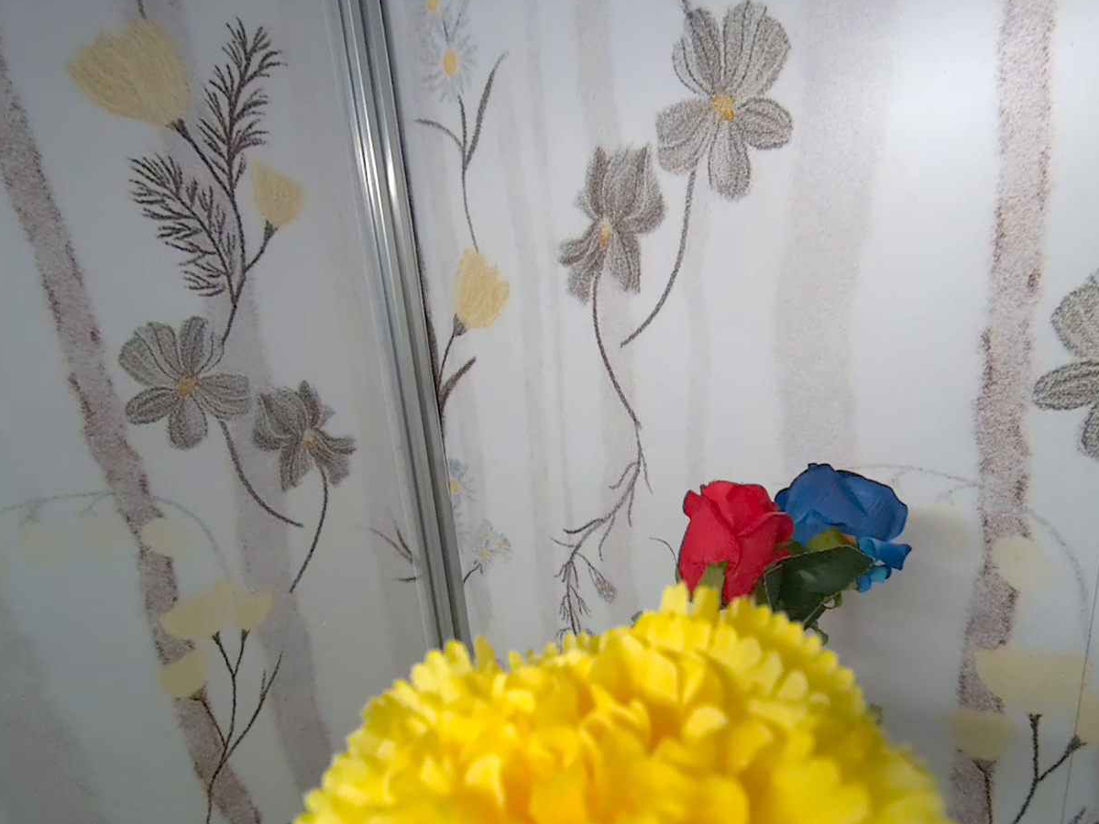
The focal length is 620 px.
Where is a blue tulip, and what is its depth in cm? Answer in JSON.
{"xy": [831, 500], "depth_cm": 30.0}
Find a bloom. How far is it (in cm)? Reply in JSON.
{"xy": [171, 363], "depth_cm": 51.6}
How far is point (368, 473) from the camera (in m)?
0.658
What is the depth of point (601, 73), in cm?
47.5
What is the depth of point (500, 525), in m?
0.664
